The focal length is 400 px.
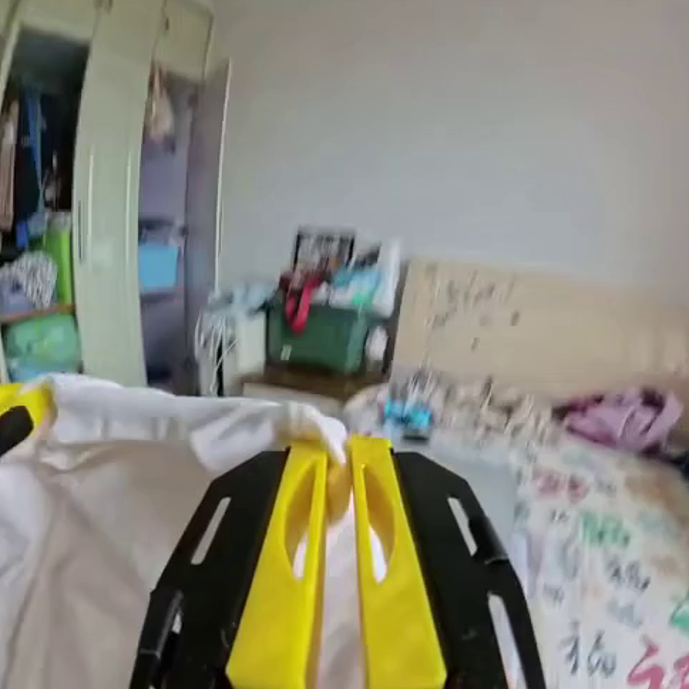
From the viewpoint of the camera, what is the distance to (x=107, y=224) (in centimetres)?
208.5

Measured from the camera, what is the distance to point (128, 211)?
2.214 metres

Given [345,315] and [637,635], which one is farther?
[345,315]

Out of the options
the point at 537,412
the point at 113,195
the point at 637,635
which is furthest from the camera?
the point at 113,195

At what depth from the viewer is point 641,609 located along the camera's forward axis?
56.1cm

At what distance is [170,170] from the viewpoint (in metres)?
2.563

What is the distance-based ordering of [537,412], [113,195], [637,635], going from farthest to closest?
[113,195] > [537,412] > [637,635]

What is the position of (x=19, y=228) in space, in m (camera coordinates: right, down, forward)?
(-1.622, -0.699, 1.652)

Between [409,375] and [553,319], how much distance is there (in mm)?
765

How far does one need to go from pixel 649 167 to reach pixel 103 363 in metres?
3.080

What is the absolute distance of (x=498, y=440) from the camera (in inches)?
55.03

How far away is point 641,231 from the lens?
161.3 cm

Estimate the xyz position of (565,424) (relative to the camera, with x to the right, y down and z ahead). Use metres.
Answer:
(0.962, 0.304, 1.557)

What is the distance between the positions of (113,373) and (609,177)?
2886 millimetres

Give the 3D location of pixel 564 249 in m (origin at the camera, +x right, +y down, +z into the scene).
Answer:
(1.046, -0.504, 1.787)

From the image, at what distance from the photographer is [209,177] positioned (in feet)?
8.218

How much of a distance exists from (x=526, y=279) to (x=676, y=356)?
0.841 metres

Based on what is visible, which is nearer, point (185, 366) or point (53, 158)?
point (53, 158)

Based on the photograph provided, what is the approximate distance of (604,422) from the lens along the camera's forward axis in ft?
4.858

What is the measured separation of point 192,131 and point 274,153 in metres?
0.698

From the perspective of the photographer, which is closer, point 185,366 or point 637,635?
point 637,635

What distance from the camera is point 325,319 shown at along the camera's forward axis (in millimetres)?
1963

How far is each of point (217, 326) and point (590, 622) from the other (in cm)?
189.9
